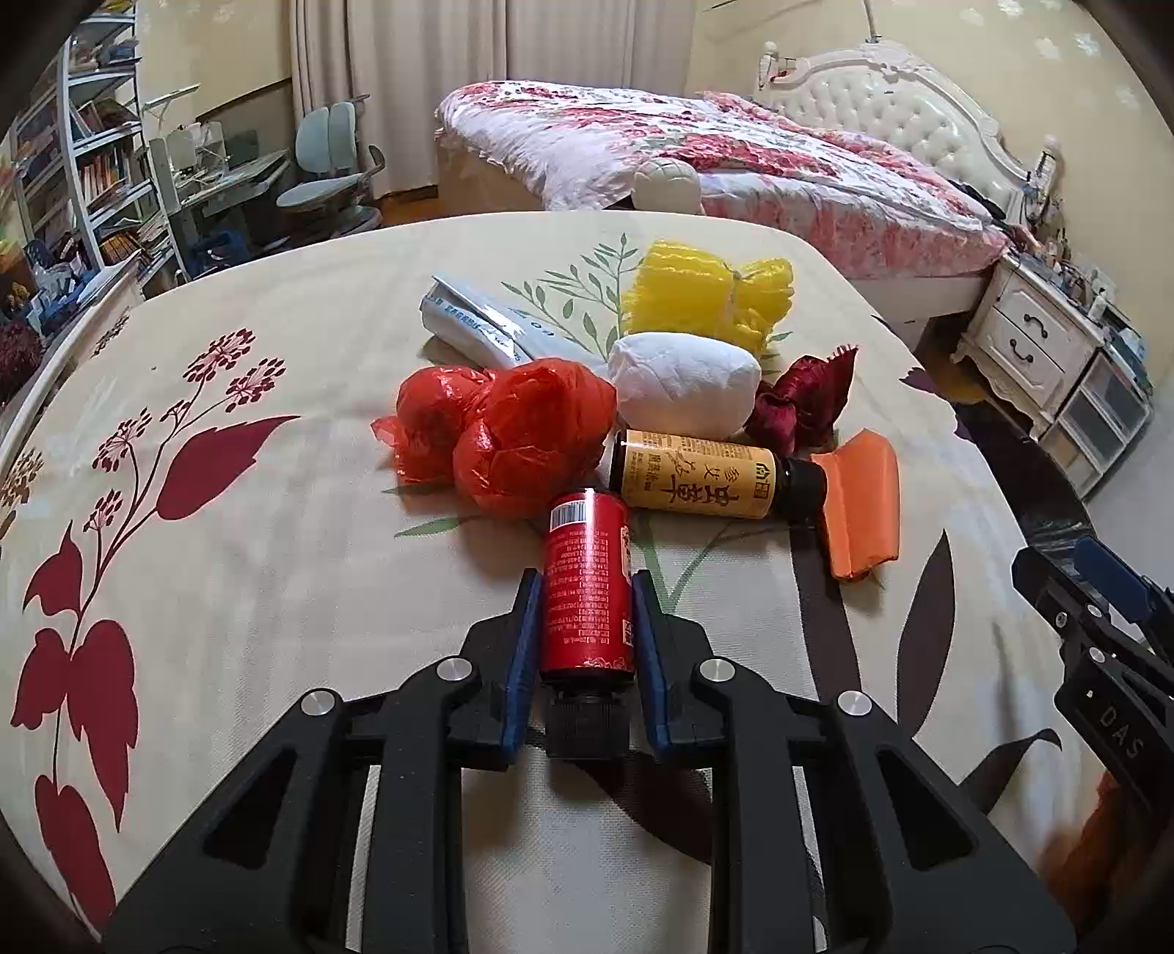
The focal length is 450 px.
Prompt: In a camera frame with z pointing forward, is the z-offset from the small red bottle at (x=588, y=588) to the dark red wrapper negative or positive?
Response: positive

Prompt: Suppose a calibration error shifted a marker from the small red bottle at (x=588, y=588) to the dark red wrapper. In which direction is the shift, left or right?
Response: right

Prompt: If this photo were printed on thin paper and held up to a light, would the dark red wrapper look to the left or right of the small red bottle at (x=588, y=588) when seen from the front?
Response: right

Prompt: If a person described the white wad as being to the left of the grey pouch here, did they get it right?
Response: no

